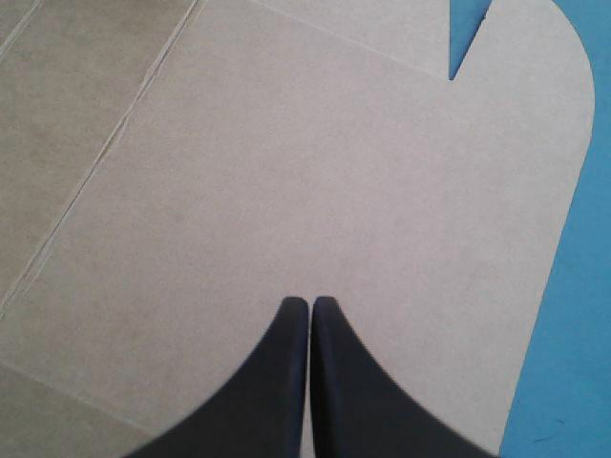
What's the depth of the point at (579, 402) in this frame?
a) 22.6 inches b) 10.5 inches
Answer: b)
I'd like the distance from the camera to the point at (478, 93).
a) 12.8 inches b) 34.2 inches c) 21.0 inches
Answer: a)
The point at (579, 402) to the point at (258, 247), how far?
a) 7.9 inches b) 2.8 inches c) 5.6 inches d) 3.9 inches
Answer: a)
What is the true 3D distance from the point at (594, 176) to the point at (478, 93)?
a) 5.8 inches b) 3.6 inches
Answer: b)
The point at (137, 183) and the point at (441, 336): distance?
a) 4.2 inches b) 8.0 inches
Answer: b)
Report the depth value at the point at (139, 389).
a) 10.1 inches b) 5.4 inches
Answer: a)
